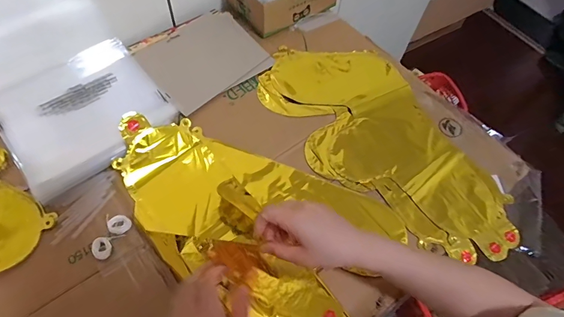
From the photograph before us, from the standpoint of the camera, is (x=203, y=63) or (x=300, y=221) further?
(x=203, y=63)

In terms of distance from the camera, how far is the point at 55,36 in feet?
1.840

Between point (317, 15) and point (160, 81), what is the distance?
1.110 feet

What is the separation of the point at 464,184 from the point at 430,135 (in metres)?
0.095

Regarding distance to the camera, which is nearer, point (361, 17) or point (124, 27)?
point (124, 27)

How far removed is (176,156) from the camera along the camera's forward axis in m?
0.526

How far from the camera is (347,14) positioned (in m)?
1.351

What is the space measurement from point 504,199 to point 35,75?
764 millimetres

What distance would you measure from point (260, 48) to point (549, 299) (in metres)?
0.807

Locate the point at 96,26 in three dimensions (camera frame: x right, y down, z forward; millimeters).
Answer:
(-312, -221, 588)

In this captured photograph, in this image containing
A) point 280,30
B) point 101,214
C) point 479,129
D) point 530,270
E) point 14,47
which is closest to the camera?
point 101,214

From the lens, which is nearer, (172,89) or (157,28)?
(172,89)

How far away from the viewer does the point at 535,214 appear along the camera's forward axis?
55.8cm

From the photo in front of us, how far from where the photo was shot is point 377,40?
138.8 centimetres

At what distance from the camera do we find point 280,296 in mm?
421

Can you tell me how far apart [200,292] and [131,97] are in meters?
0.338

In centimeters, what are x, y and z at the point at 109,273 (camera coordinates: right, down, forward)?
(-21.8, 14.5, 44.2)

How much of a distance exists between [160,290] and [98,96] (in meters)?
0.314

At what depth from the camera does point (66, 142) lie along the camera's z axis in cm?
50.5

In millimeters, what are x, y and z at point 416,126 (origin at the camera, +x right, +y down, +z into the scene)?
(223, -54, 595)

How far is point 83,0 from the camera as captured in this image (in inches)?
21.83

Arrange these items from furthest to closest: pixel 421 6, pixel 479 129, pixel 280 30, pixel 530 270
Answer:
pixel 421 6, pixel 530 270, pixel 280 30, pixel 479 129

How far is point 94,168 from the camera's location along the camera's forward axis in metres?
0.496
